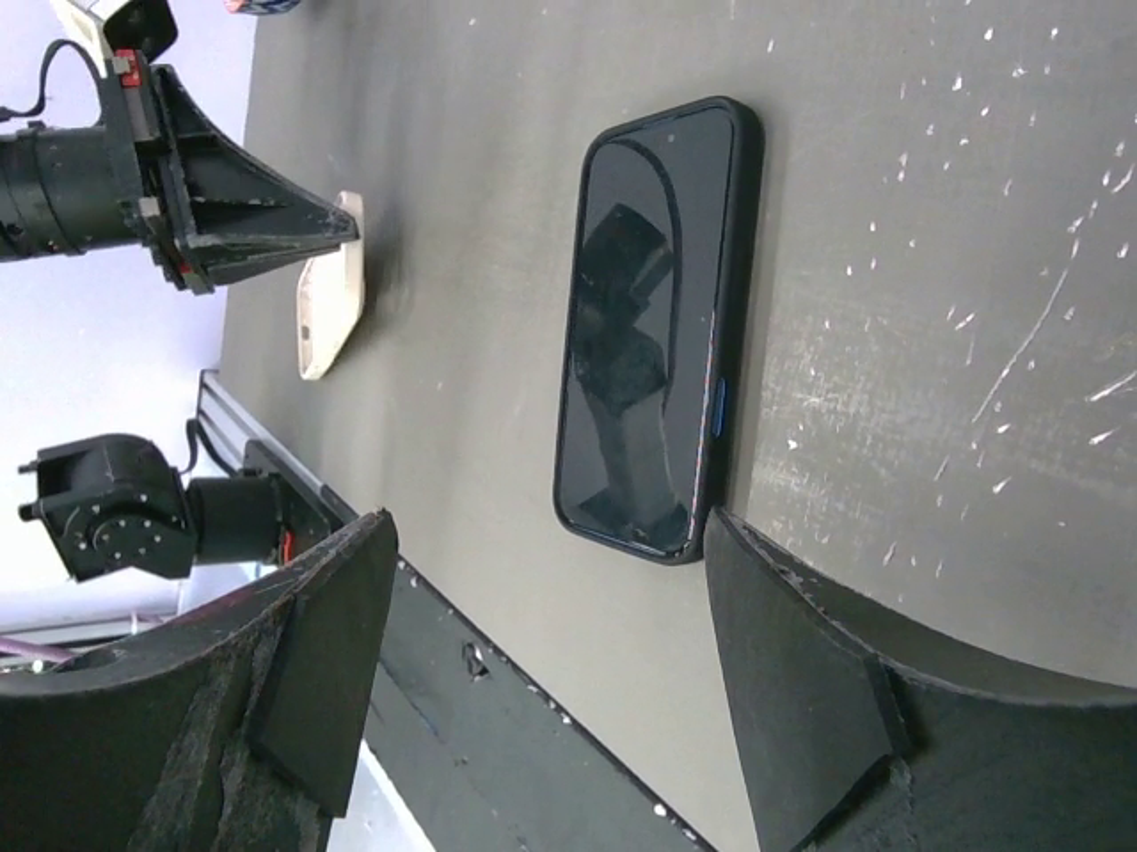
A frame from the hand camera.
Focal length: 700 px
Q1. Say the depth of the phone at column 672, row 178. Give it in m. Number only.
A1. 0.23

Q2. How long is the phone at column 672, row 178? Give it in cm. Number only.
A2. 15

